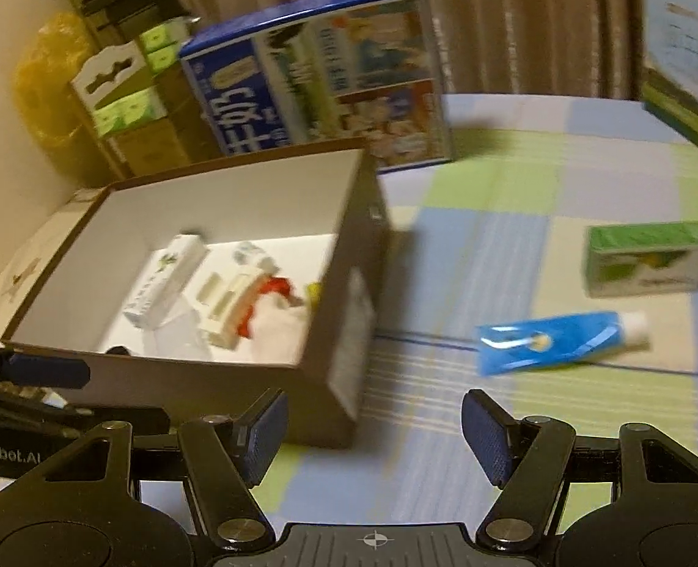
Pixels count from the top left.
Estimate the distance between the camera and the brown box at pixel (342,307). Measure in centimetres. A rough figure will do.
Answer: 32 cm
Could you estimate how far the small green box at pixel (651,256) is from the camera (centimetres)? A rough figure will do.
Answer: 31 cm
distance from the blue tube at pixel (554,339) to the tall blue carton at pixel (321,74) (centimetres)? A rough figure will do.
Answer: 36 cm
